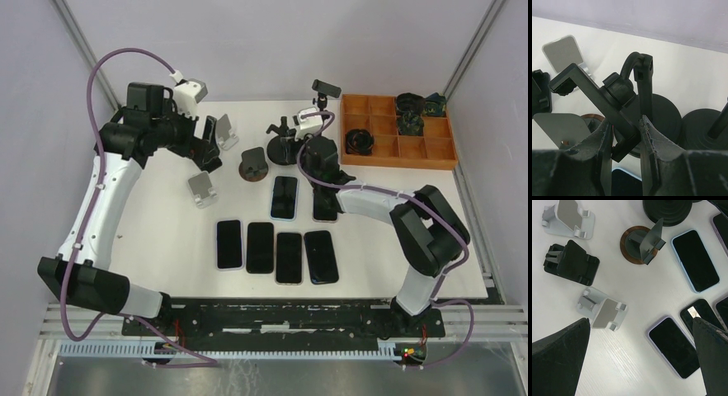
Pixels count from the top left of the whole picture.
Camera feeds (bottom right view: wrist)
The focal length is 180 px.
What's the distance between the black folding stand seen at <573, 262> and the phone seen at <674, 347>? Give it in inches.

around 11.5 inches

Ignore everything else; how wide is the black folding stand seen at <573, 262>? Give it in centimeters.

around 6.9 centimeters

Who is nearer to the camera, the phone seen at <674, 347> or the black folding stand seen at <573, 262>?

the black folding stand

